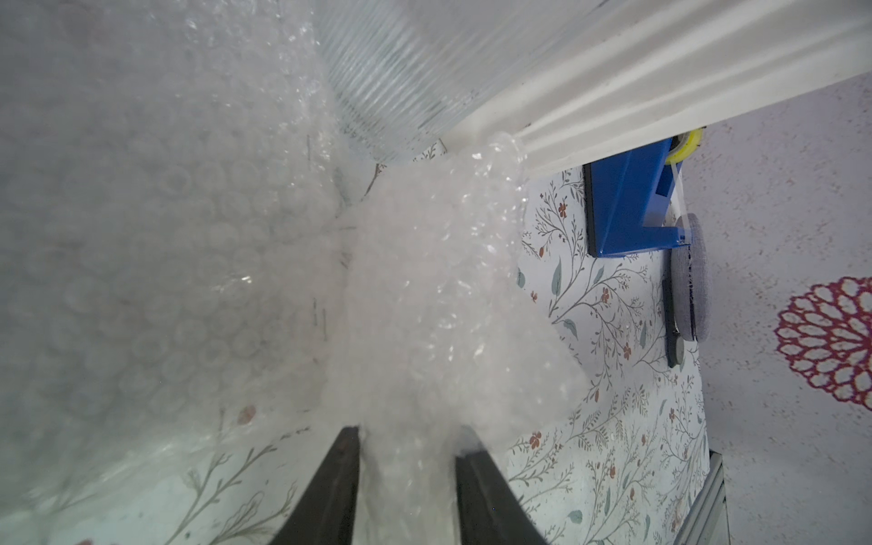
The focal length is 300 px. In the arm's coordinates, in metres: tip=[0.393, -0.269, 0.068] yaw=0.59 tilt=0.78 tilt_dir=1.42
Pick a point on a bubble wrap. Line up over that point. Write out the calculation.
Bubble wrap: pixel (174, 280)
Going straight down, the gripper lands at: (418, 442)
Offset right in the picture ≈ -0.066 m
Offset up in the picture ≈ 0.048 m
Picture right, in the arm's axes = (cos(yaw), sin(yaw)) = (cos(0.59), sin(0.59)) = (0.831, 0.556)
Picture up, in the arm's axes = (-sin(yaw), cos(yaw)) = (-0.556, 0.831)
Move = offset right × picture right + offset up × picture up = -0.066 × (0.831, 0.556) + 0.048 × (-0.556, 0.831) = (-0.082, 0.003) m
Goal = tip + move = (0.393, -0.269) + (-0.082, 0.003) = (0.311, -0.266) m
Length of the move = √((-0.082)² + 0.003²) = 0.082 m
Lined up before moving (within 0.02 m)? 0.082 ≥ 0.02, so no
